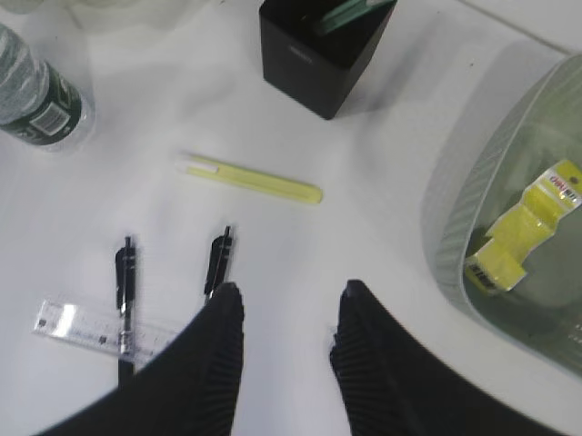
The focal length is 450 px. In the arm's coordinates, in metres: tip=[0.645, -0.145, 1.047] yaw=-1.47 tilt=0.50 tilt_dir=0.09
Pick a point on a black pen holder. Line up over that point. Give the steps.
Black pen holder: at (316, 68)
Spot straight below the gripper: (280, 254)
Gap right in the image ≈ 0.025 m
Gap up in the image ≈ 0.134 m
Image right, in the arm's axes = (cos(yaw), sin(yaw)) = (cos(-1.47), sin(-1.47)) = (0.101, -0.995)
Image up, in the arm's axes = (-sin(yaw), cos(yaw)) = (0.995, 0.101)
Move = gap right × image right + gap up × image up = 0.025 × (0.101, -0.995) + 0.134 × (0.995, 0.101) = (0.136, -0.011) m
Goal = tip + move = (0.645, -0.145) + (0.136, -0.011) = (0.781, -0.156) m
Length of the move = √(0.136² + (-0.011)²) = 0.136 m
Already lined up (within 0.02 m)? 0.136 ≥ 0.02, so no
